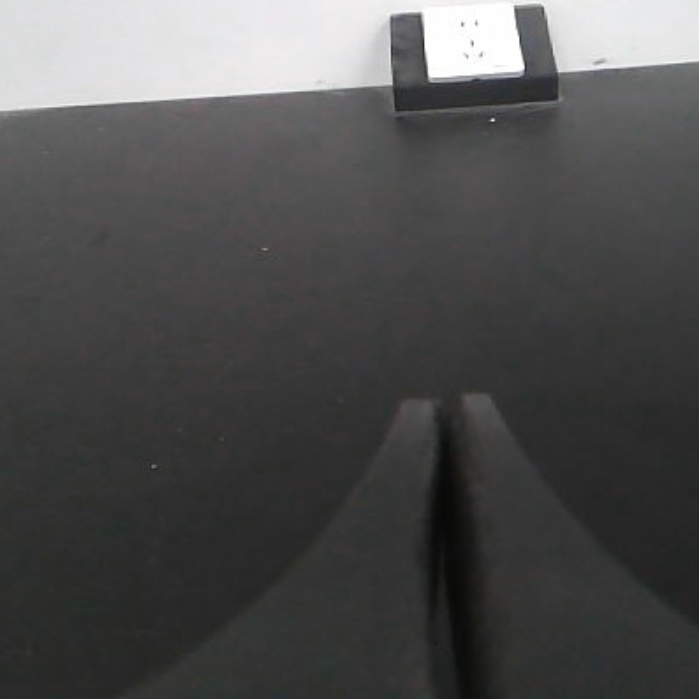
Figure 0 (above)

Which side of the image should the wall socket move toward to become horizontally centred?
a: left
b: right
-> a
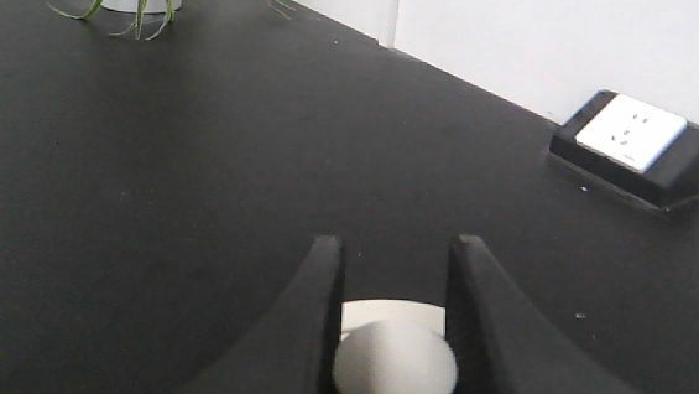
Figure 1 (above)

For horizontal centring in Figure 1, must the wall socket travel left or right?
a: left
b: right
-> a
